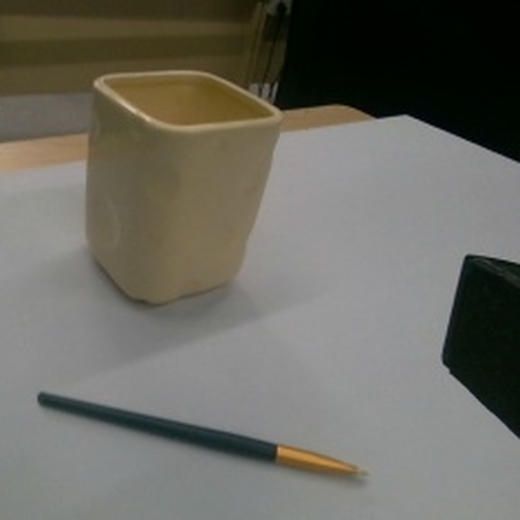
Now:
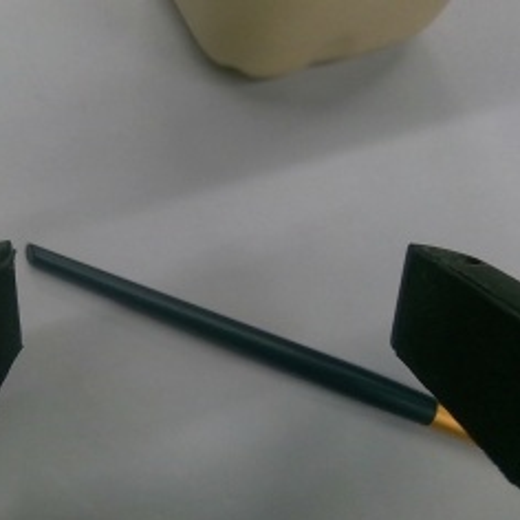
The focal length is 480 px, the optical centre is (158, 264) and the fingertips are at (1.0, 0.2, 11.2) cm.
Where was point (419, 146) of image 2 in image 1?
[247, 332]
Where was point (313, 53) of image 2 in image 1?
[182, 288]
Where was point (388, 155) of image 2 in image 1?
[232, 337]
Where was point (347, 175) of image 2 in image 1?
[212, 348]
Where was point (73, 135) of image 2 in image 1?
[56, 336]
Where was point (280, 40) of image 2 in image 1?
[164, 282]
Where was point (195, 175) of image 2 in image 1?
[128, 353]
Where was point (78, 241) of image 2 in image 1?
[68, 389]
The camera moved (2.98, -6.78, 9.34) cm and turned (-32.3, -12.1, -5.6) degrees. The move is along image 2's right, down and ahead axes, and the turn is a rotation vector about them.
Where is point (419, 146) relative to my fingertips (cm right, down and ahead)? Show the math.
Same point in image 1: (247, 332)
Lens distortion: small
Corrected for the turn = (247, 332) rotated by (32.3, 12.1, 5.6) degrees = (379, 58)
Shift in y = 58 - 146 = -88 px
Pixels from centre = 58 - 264 = -206 px
Depth = (focal length × move down - pixels from centre × move ahead) / shift = (480 × (-6.78) - (-206) × 9.34) / (-88) = (-3254.4 - (-1924.04)) / (-88) = -1330.36 / (-88) = 15.1 cm
Right of the camera = (x - centre x) × depth / focal length = (419 - 158) × 15.1 / 480 = 8.2 cm
Down from the camera = (y - centre y) × depth / focal length = (146 - 264) × 15.1 / 480 = -3.7 cm
From the fingertips = (right, down, depth) - fingertips = (8.2, -3.7, 15.1) - (1.0, 0.2, 11.2) = (7.2, -3.9, 3.9) cm
If I closed now, would that point be between the fingertips? no
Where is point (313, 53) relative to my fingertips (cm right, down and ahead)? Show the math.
Same point in image 1: (182, 288)
Lens distortion: small
Corrected for the turn = (182, 288) rotated by (32.3, 12.1, 5.6) degrees = (313, -4)
Shift in y = -4 - 53 = -57 px
Pixels from centre = -4 - 264 = -268 px
Depth = (focal length × move down - pixels from centre × move ahead) / shift = (480 × (-6.78) - (-268) × 9.34) / (-57) = (-3254.4 - (-2503.12)) / (-57) = -751.28 / (-57) = 13.2 cm
Right of the camera = (x - centre x) × depth / focal length = (313 - 158) × 13.2 / 480 = 4.3 cm
Down from the camera = (y - centre y) × depth / focal length = (53 - 264) × 13.2 / 480 = -5.8 cm
From the fingertips = (right, down, depth) - fingertips = (4.3, -5.8, 13.2) - (1.0, 0.2, 11.2) = (3.3, -6.0, 2.0) cm
If I closed now, would that point be between the fingertips? no
